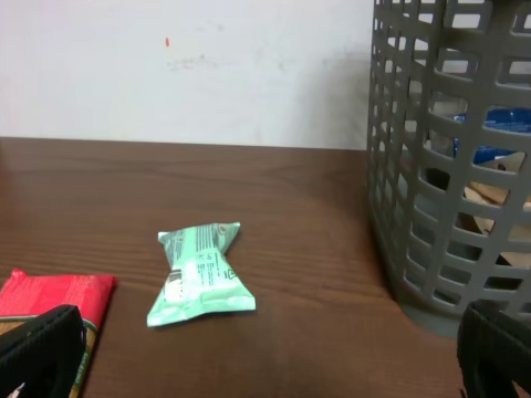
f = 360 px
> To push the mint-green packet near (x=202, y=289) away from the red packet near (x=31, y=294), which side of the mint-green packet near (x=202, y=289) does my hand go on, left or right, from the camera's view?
Left.
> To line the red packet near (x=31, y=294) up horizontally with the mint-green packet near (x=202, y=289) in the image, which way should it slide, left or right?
Right.
